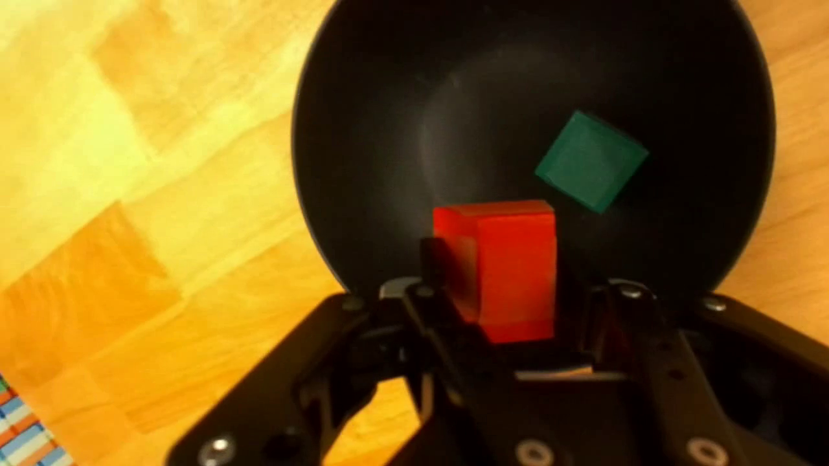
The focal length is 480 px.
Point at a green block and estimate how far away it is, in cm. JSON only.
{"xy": [592, 161], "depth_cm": 19.6}
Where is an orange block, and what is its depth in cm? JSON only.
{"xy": [516, 272], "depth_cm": 13.9}
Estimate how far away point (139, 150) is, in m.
0.304
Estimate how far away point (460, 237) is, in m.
0.147
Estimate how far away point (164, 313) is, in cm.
34.3
